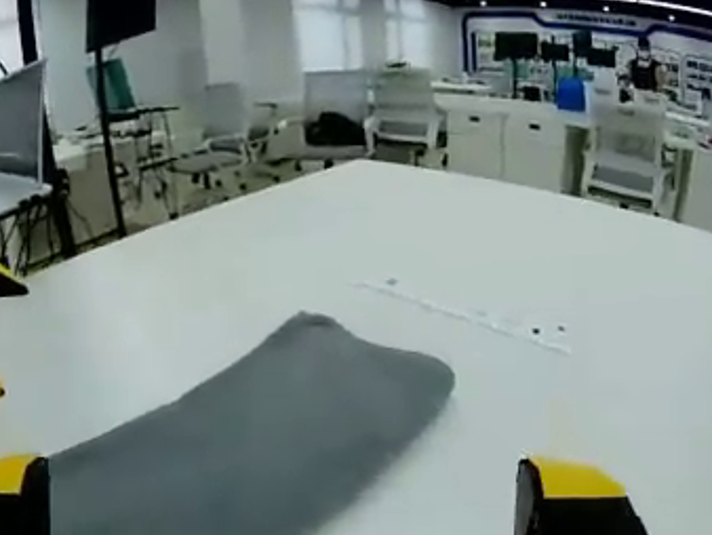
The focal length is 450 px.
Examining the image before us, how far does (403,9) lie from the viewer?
20.624 feet

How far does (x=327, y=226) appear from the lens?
0.780m

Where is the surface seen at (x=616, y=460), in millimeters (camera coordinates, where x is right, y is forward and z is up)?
(227, 304, -156)

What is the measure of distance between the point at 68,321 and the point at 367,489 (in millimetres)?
439

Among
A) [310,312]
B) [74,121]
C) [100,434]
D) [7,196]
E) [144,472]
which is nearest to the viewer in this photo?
[144,472]

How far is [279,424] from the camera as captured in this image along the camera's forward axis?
35.2cm

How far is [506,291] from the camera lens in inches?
22.10

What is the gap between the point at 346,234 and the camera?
0.746 m

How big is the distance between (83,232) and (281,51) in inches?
114.12

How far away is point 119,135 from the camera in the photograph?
2091 millimetres

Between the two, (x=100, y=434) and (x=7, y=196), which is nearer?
(x=100, y=434)

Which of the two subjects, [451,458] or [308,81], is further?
[308,81]

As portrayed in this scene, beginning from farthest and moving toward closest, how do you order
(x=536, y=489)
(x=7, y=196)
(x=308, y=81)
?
(x=308, y=81), (x=7, y=196), (x=536, y=489)

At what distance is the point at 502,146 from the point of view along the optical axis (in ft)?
8.495

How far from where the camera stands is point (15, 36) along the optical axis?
305.7 cm

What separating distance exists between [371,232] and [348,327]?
11.32 inches

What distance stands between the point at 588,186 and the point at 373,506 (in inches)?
99.48

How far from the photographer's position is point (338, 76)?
284.7cm

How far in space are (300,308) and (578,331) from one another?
13.22 inches

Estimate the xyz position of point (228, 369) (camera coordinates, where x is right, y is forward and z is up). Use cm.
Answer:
(-12.2, 41.4, -10.0)

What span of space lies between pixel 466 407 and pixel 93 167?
91.52 inches

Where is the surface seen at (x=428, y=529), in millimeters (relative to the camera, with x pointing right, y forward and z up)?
(57, 265, -176)

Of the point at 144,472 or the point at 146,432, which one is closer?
the point at 144,472
